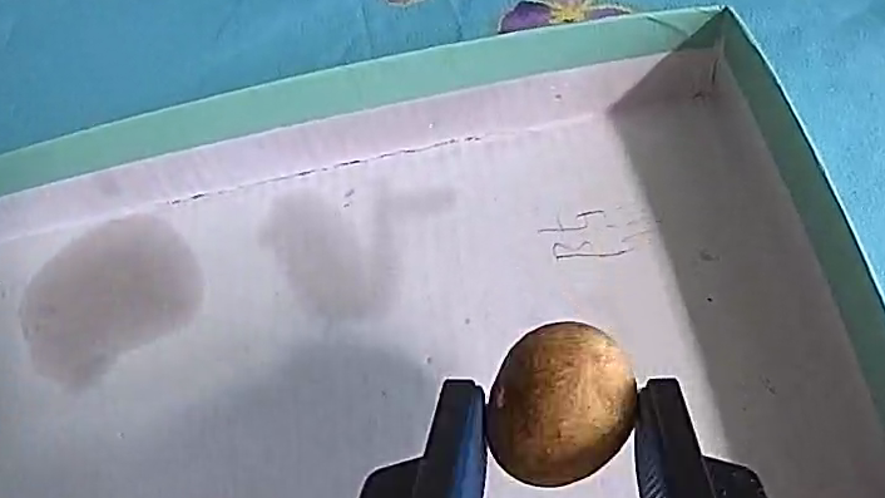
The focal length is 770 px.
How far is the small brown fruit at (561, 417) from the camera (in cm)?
11.6
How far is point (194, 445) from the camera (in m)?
0.156
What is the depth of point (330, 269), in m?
0.180
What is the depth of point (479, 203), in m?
0.189
